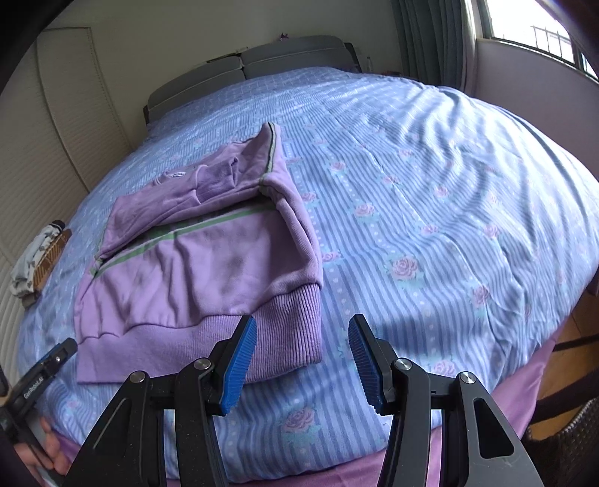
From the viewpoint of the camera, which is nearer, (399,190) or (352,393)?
(352,393)

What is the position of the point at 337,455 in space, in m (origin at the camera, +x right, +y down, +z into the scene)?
(0.020, 0.112, 0.094)

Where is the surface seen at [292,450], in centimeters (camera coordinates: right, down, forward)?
(-0.6, 11.4, 10.1)

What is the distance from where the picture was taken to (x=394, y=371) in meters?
0.072

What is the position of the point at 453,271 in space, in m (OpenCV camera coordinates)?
(0.117, 0.010, 0.151)

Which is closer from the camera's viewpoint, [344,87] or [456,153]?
[456,153]

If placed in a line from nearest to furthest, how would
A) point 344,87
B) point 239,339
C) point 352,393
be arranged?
point 239,339 < point 352,393 < point 344,87

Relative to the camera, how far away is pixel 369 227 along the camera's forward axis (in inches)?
8.24

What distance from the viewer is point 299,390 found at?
0.429 ft

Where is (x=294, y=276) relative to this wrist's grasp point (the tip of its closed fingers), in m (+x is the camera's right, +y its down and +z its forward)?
(-0.007, -0.024, 0.028)

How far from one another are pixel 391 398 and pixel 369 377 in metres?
0.016

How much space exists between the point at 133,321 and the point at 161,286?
0.165 feet

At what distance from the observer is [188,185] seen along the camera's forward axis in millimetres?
272

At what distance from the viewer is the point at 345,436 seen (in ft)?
0.332

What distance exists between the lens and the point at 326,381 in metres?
0.130

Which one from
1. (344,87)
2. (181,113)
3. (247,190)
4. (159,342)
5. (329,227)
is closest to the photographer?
(159,342)

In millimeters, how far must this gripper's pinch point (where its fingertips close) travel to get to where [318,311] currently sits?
17

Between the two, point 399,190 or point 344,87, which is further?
point 344,87

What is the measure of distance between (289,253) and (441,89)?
3.110ft

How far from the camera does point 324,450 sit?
9.7 centimetres

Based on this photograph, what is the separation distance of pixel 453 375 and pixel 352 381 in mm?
72

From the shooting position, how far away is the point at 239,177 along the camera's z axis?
0.282 meters

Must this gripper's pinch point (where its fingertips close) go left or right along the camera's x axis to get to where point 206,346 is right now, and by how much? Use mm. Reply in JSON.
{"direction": "left", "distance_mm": 72}

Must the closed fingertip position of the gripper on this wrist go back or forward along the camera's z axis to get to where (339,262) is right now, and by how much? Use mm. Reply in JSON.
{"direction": "forward", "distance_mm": 54}

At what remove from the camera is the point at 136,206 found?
292mm

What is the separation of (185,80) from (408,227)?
2119 millimetres

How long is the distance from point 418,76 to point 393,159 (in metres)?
2.130
